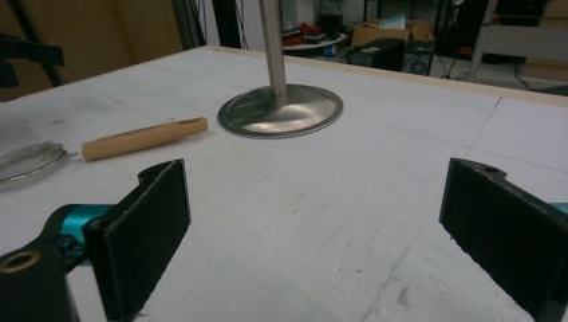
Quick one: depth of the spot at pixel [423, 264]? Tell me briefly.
About 16.1 cm from the camera.
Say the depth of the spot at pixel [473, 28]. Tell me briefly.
246.0 cm.
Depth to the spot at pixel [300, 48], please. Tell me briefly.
It's 291.1 cm away.
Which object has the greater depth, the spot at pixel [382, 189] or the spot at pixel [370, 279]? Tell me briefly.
That's the spot at pixel [382, 189].
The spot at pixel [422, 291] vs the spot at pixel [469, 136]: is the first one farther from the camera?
No.
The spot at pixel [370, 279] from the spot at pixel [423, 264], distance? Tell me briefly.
I'd say 3.2 cm.
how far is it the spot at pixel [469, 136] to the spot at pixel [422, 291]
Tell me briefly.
approx 17.8 cm
